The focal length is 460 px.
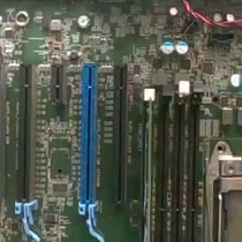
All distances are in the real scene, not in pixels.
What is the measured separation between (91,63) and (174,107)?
63 mm

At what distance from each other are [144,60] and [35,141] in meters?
0.091

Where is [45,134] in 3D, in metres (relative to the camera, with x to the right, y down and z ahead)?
(-0.050, 0.009, 0.307)

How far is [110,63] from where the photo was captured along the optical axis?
1.002ft

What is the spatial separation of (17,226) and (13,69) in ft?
0.345

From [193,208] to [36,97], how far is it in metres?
0.128

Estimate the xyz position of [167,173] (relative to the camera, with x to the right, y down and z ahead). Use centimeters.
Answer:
(3.1, 3.5, 30.0)

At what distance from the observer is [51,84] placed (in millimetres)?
298

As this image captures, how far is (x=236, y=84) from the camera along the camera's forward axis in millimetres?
294

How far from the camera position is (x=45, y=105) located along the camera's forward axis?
1.006 ft

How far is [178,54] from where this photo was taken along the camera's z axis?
304mm

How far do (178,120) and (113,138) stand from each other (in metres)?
0.044

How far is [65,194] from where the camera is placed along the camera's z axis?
30.6 centimetres

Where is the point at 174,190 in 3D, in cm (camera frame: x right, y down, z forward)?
(3.6, 4.6, 30.2)

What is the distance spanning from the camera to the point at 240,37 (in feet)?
0.994

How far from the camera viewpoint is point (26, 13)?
1.006 ft

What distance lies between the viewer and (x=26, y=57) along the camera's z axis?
0.307 m

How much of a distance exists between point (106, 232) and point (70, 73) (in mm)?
109
